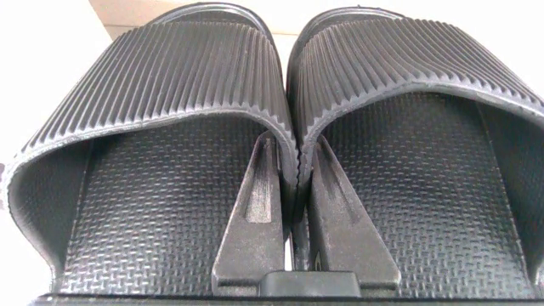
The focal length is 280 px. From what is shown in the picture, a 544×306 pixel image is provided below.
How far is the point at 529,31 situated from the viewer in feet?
1.446

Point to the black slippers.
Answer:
(170, 110)

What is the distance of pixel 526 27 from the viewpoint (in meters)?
0.437

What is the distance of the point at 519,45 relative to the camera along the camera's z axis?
466 millimetres

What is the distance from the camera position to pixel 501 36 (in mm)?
451

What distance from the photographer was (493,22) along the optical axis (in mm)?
431

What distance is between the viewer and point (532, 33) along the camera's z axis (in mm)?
445
